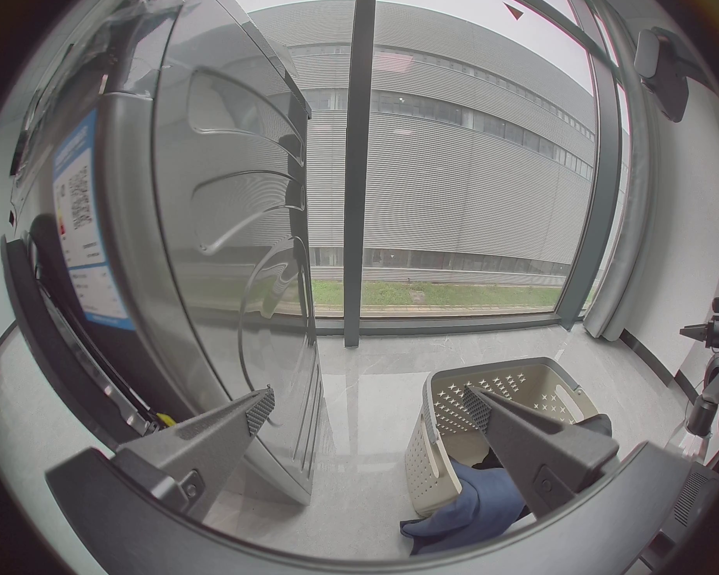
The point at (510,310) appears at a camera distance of 109cm.
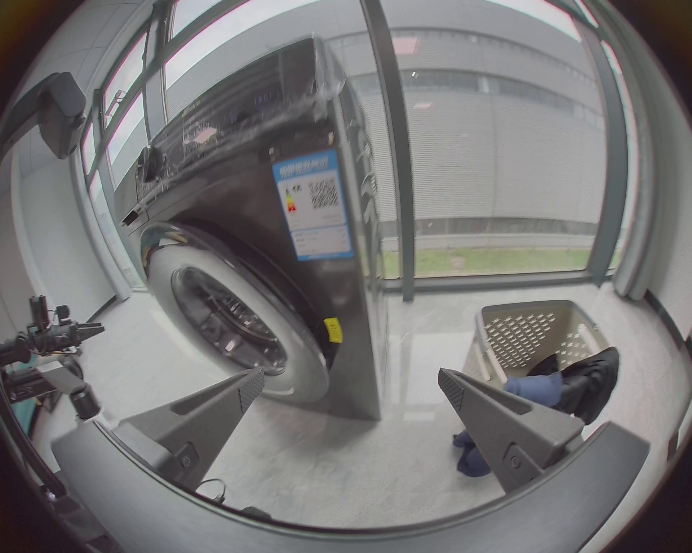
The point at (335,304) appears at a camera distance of 25cm.
